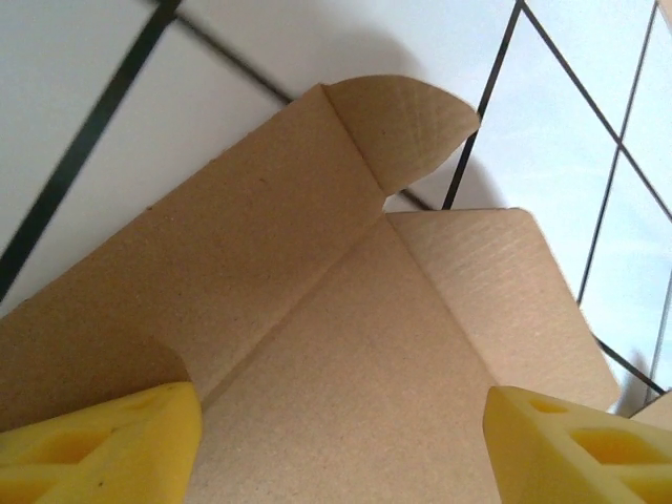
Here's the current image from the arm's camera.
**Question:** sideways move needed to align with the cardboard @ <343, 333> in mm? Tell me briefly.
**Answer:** 1 millimetre to the right to line up with the cardboard @ <343, 333>.

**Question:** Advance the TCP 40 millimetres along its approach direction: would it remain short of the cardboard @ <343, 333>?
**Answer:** no

